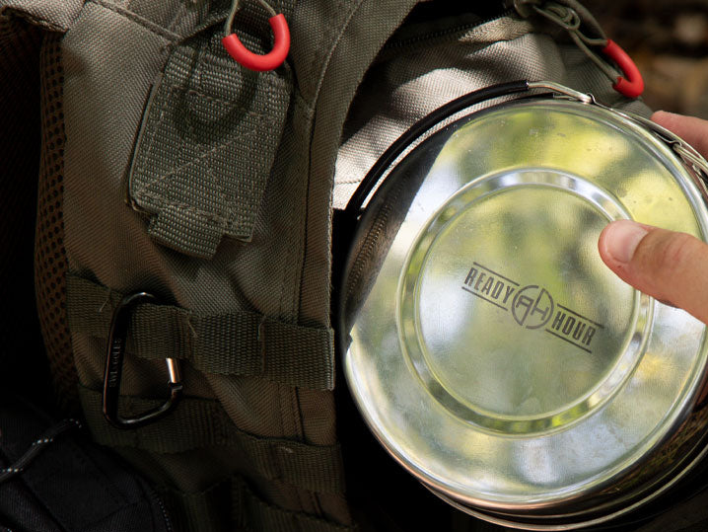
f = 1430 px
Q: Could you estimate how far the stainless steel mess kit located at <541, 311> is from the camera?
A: 56.1 cm
